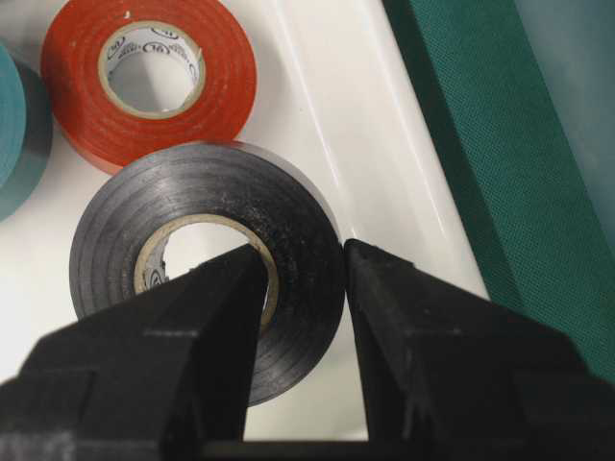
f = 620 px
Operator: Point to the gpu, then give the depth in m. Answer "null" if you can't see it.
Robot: null
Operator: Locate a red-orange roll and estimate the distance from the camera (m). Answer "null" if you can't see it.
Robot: (149, 77), 0.223 m
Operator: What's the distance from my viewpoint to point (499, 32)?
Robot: around 0.268 m
